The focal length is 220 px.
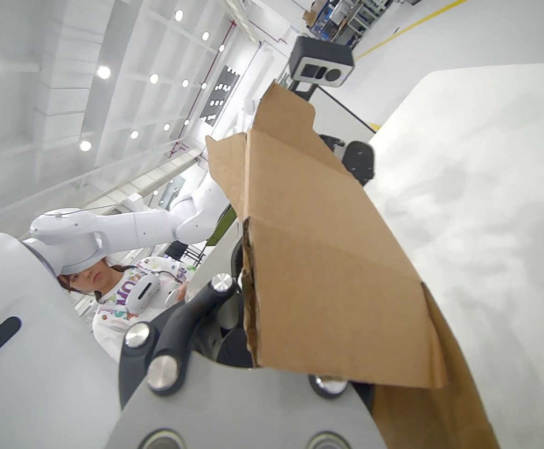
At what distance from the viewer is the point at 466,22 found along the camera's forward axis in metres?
1.246

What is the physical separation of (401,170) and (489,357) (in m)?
0.299

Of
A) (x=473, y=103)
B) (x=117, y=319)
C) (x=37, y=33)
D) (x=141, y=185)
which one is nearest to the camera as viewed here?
(x=473, y=103)

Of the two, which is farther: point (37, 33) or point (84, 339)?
point (37, 33)

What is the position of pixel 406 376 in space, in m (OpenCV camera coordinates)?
(0.039, 0.044, 0.063)

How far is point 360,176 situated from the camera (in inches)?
9.81

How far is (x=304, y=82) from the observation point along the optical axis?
10.44 inches

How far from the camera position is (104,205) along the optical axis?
195.52 inches

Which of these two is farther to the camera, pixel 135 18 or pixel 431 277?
pixel 135 18

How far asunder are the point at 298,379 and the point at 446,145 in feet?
1.283

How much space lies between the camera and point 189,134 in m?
6.173

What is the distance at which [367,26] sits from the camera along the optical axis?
2916 mm

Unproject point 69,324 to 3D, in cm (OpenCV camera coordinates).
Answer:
(-33.9, 16.8, 33.5)

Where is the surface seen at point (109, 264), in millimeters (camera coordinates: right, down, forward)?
(-655, 159, 839)

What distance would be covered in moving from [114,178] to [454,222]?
659.9cm

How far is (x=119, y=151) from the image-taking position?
4928 mm

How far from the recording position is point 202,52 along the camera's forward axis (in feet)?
16.555

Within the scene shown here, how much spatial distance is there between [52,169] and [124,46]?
2.687m

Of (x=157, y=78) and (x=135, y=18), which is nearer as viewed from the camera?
(x=135, y=18)

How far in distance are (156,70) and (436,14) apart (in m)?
5.044

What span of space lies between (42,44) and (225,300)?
198.85 inches

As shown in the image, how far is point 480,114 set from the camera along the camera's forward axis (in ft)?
0.932

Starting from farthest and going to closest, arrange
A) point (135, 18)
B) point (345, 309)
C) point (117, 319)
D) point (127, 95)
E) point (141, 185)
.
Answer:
point (141, 185) > point (127, 95) > point (135, 18) > point (117, 319) > point (345, 309)
